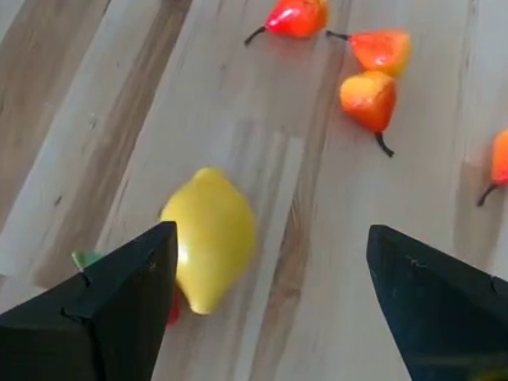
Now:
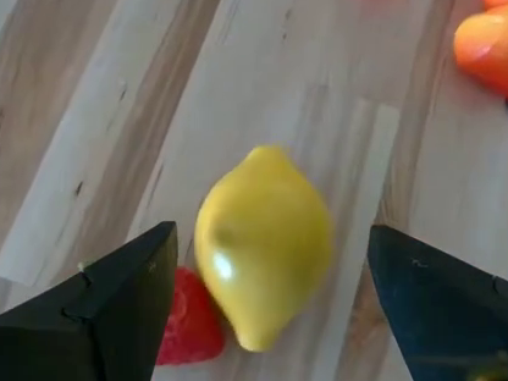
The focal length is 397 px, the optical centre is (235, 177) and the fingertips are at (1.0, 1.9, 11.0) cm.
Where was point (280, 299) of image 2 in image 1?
[221, 278]
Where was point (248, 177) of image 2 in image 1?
[198, 191]
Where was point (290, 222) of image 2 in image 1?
[226, 223]
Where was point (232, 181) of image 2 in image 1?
[187, 194]
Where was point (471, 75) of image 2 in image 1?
[352, 117]
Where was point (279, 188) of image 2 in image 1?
[219, 199]
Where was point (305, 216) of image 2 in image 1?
[237, 218]
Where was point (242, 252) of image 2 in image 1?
[195, 244]
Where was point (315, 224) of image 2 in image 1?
[244, 223]
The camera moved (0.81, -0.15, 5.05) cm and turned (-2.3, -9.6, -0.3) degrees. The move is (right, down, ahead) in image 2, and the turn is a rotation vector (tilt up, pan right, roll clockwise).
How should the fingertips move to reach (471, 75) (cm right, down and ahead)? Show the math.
Same point in image 1: (352, 117)
Lens distortion: small
With the camera's turn undone = (352, 117) rotated by (2.3, 9.6, 0.3) degrees = (430, 97)
Disparity in x = 430 - 471 = -41 px
Pixels from centre = 430 - 235 = 195 px
Depth = (focal length * move right - pixels from centre * move ahead) / disparity = (397 * 0.81 - 195 * 5.05) / (-41) = (321.57 - 984.75) / (-41) = -663.18 / (-41) = 16.2 cm
Right of the camera ~ 9.8 cm
Down from the camera ~ -4.2 cm
From the fingertips = (right, down, depth) - fingertips = (9.8, -4.2, 16.2) - (1.0, 1.9, 11.0) = (8.8, -6.1, 5.2) cm
Between the fingers? no
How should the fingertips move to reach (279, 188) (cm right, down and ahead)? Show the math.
Same point in image 1: (219, 199)
Lens distortion: small
With the camera's turn undone = (219, 199) rotated by (2.3, 9.6, 0.3) degrees = (286, 183)
Disparity in x = 286 - 279 = 7 px, too small to triangulate
Depth ~ 11.6 cm
Right of the camera = (x - centre x) * depth / focal length = (279 - 235) * 11.6 / 397 = 1.3 cm
Down from the camera = (y - centre y) * depth / focal length = (188 - 177) * 11.6 / 397 = 0.3 cm
From the fingertips = (right, down, depth) - fingertips = (1.3, 0.3, 11.6) - (1.0, 1.9, 11.0) = (0.3, -1.6, 0.6) cm
Between the fingers? maybe
